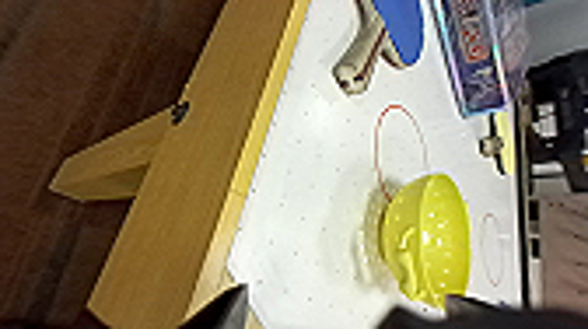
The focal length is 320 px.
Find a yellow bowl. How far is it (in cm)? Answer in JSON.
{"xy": [414, 232], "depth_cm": 24.4}
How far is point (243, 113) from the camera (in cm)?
20.5
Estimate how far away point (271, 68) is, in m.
0.21
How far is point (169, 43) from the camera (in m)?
1.02
